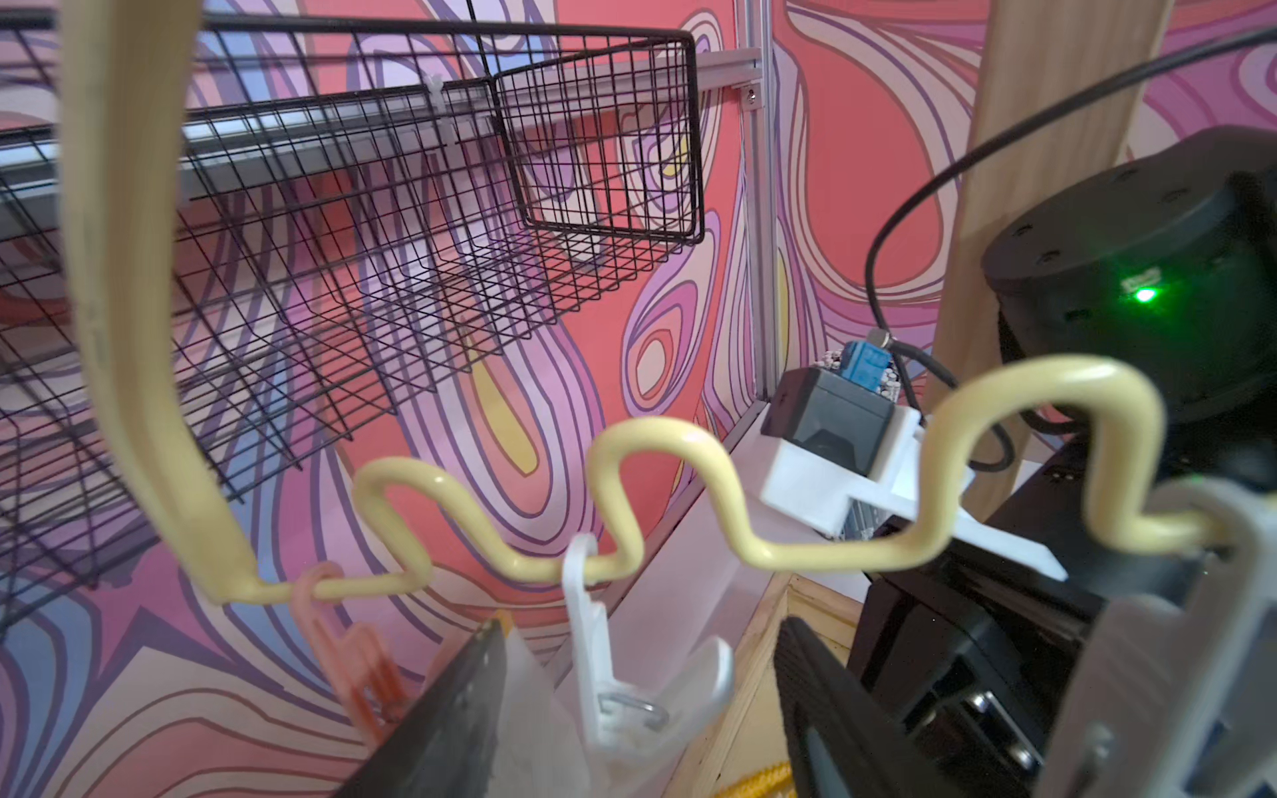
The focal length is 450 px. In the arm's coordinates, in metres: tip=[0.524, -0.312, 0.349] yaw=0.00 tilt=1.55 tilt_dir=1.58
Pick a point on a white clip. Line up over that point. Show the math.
White clip: at (623, 691)
Spot straight below the gripper: (642, 644)
Gap right in the image ≈ -0.006 m
Gap up in the image ≈ -0.004 m
Image right, in the arm's axes = (cos(yaw), sin(yaw)) = (cos(0.00), sin(0.00)) = (1.000, 0.000)
Image up, in the arm's axes = (-sin(yaw), cos(yaw)) = (0.000, 1.000)
Move = gap right × image right + gap up × image up = -0.006 × (1.000, 0.000) + (-0.004) × (0.000, 1.000) = (-0.006, -0.004) m
Target = tip + move = (0.524, -0.312) + (-0.006, -0.004) = (0.518, -0.316) m
Distance to move = √((-0.006)² + (-0.004)²) = 0.007 m
Lined up to begin with (within 0.02 m)? 0.007 < 0.02, so yes
